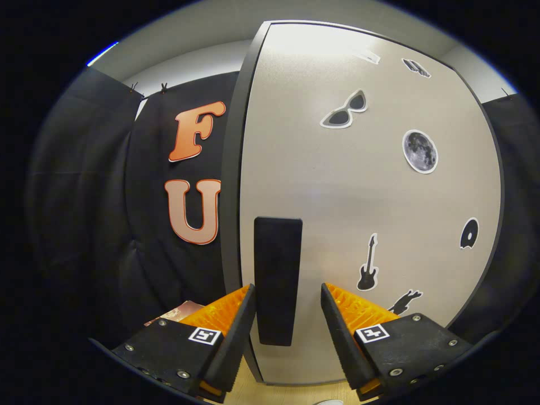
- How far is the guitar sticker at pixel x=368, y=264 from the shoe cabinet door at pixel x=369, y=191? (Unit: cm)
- Around 7.4 cm.
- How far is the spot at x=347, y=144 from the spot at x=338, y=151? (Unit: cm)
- Around 1.1 cm.
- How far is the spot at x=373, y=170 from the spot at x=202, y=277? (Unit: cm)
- Around 84.9 cm.
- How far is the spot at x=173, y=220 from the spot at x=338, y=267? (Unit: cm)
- Around 80.1 cm.
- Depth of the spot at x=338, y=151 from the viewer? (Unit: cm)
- Looks like 13.9 cm.
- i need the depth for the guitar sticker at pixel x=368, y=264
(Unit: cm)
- 13.7 cm.
